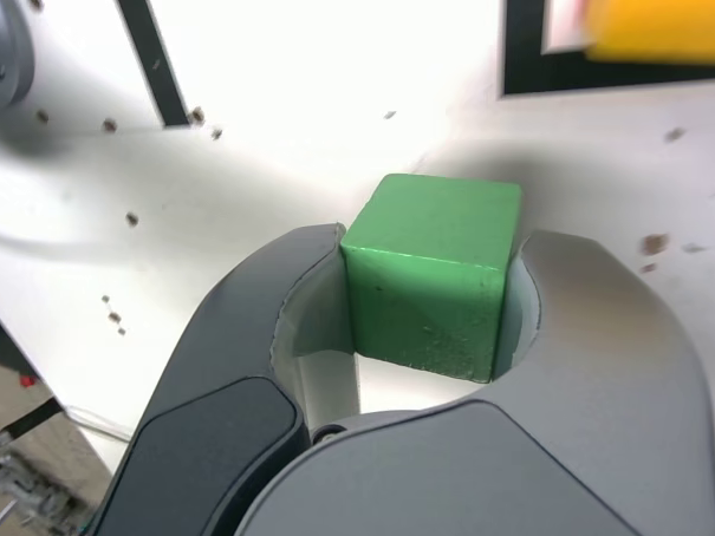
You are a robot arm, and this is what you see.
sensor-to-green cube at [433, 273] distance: 4 inches
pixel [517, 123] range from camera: 9 inches
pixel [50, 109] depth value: 11 inches
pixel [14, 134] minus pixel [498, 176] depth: 3 inches
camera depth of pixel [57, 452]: 101 inches
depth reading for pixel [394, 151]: 9 inches
